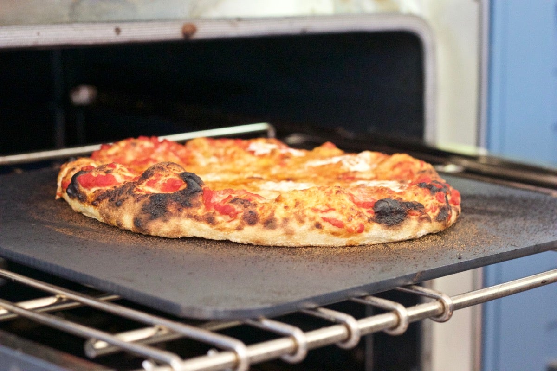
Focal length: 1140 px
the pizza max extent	10.8 inches
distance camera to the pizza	31.5 inches
